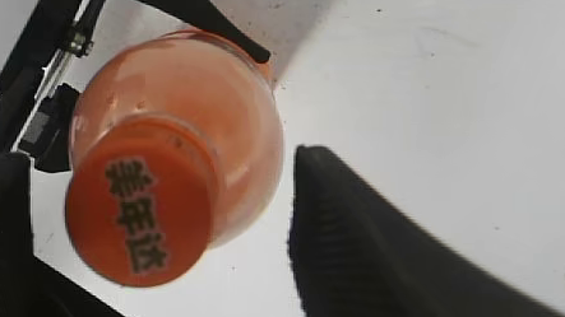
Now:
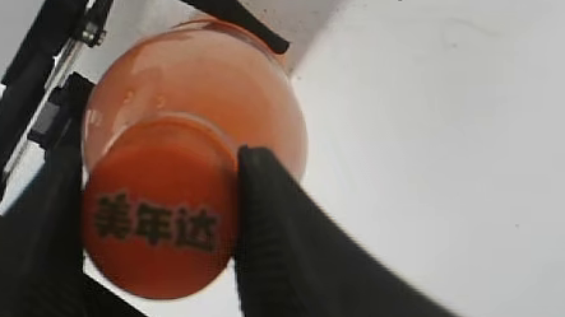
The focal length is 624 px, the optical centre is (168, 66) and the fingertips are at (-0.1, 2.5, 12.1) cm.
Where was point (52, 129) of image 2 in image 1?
[42, 138]
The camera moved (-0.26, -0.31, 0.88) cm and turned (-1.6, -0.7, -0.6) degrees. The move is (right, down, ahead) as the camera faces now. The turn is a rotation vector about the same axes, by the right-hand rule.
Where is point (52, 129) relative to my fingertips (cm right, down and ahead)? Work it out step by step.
Match in image 1: (42, 138)
Lens distortion: small
Without the rotation = (42, 138) rotated by (1.6, 0.7, 0.6) degrees = (50, 119)
Shift in y = 119 − 129 = -10 px
Pixels from centre = 119 − 66 = 53 px
Depth = (focal length × move down − pixels from centre × move ahead) / shift = (624 × (-0.31) − 53 × 0.88) / (-10) = (-193.44 − 46.64) / (-10) = -240.08 / (-10) = 24.0 cm
Right of the camera = (x − centre x) × depth / focal length = (52 − 168) × 24.0 / 624 = -4.5 cm
Down from the camera = (y − centre y) × depth / focal length = (129 − 66) × 24.0 / 624 = 2.4 cm
Offset = (right, down, depth) − fingertips = (-4.5, 2.4, 24.0) − (-0.1, 2.5, 12.1) = (-4.4, -0.1, 11.9) cm
If I closed now, would that point be between the fingertips? no
